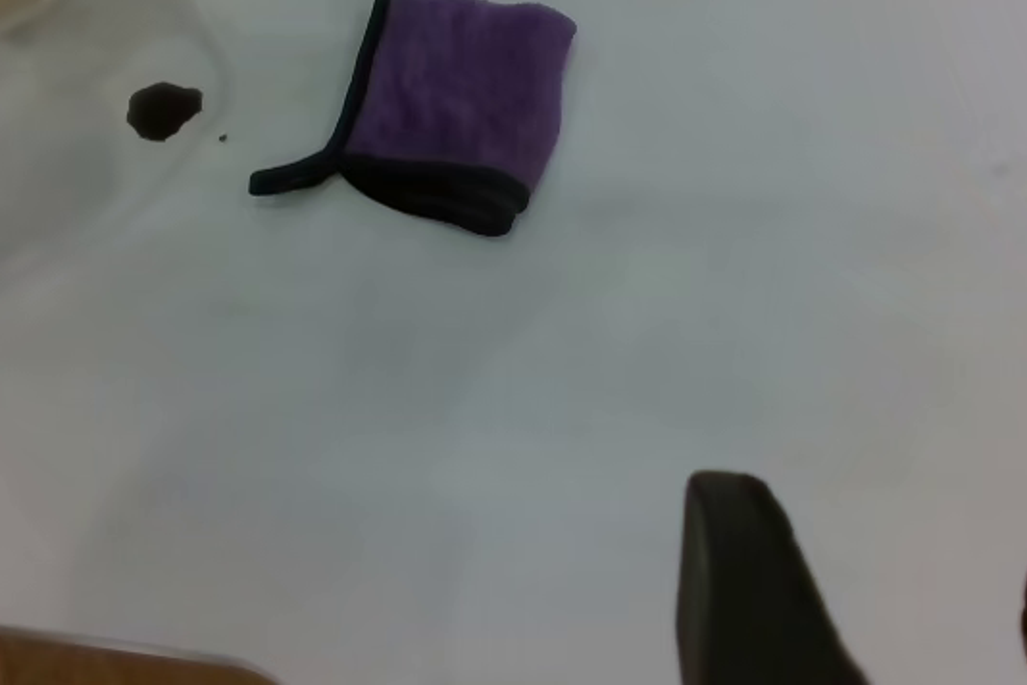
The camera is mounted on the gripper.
Operator: width of the stain, in metres? Just the number.
Robot: 0.035
Operator: Checking: how far is the rag from my camera right now, in metres? Just the number.
Robot: 0.577
Operator: Work out how far the stain is from the camera's viewpoint. Measure in metres. Just the number.
Robot: 0.612
